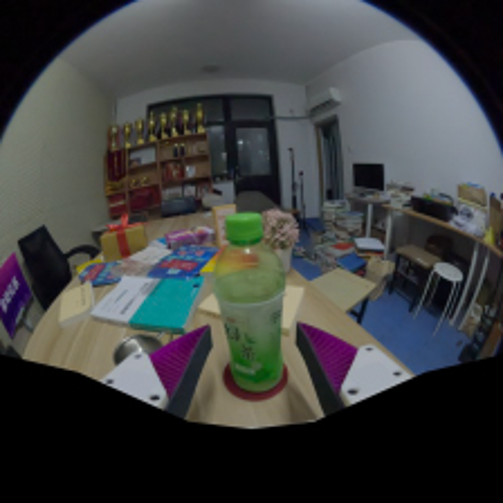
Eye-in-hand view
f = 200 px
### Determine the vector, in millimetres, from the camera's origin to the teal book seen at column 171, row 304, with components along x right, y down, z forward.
(-170, 113, 376)

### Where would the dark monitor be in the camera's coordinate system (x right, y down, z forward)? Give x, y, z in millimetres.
(1565, -995, 2153)

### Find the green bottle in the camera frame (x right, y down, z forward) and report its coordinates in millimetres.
(-3, 18, 140)

